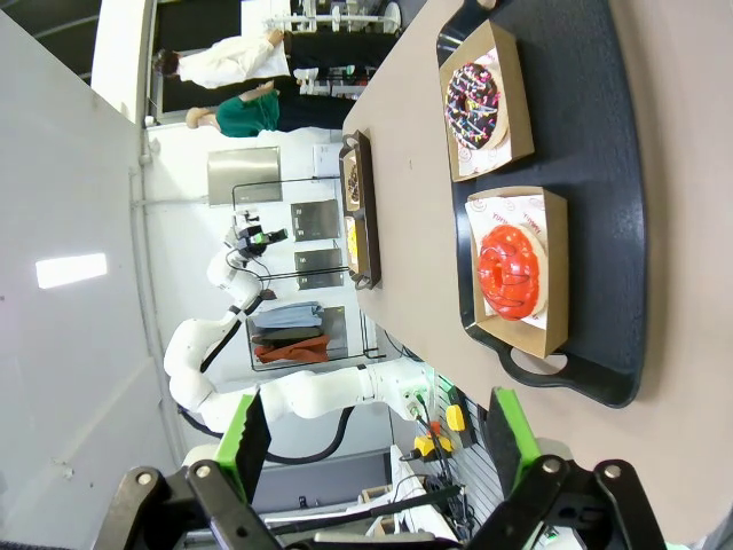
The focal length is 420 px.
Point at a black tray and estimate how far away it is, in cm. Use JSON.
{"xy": [584, 160], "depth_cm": 29.1}
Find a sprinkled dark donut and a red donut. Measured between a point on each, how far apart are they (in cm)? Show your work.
Sprinkled dark donut: at (472, 94), depth ≈ 37.3 cm
Red donut: at (512, 260), depth ≈ 35.0 cm
Offset in the image plane ≈ 16.9 cm
Depth offset = 37.3 − 35.0 = 2.3 cm
Total distance = √(offset in the image plane² + depth offset²) = √(16.9² + 2.3²) = 17.1 cm
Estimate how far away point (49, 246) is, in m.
2.156
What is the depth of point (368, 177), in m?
0.944
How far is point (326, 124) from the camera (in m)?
3.021
